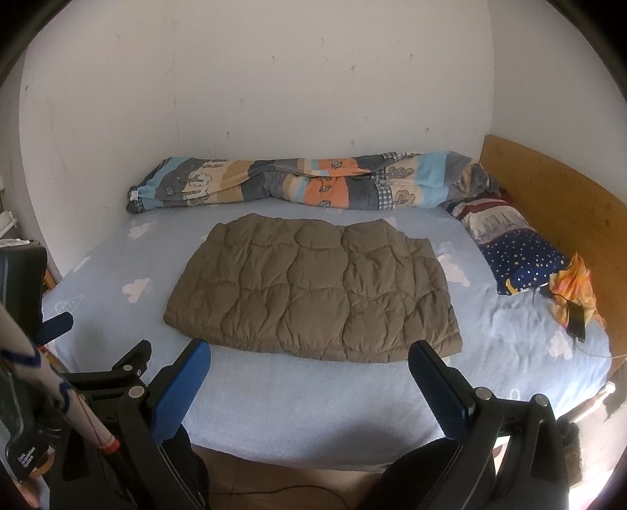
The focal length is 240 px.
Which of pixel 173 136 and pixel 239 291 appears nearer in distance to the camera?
pixel 239 291

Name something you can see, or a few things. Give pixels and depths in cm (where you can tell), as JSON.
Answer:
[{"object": "bed", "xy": [314, 396], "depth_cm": 34.9}, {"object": "wooden headboard", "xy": [557, 204]}]

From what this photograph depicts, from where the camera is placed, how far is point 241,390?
0.35m

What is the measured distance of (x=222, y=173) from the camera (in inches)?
39.49

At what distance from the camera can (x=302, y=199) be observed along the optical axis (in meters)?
0.93

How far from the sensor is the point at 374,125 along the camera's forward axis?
3.786 ft

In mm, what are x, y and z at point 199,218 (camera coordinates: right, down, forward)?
(-433, -201, 870)

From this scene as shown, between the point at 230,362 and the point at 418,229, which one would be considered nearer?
the point at 230,362

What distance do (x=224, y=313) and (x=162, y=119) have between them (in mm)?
1366

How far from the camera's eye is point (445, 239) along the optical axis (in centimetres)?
74.6

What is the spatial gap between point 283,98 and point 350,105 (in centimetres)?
37.8

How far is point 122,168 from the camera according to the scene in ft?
2.71

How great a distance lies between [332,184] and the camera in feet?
3.02

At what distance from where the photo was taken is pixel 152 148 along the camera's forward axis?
1.01 m

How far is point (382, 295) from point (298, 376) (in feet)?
0.66

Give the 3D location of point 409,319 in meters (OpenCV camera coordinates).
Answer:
(0.172, 0.086, 0.371)

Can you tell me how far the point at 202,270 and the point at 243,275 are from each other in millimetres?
101

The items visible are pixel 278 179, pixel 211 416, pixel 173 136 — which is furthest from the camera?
pixel 173 136
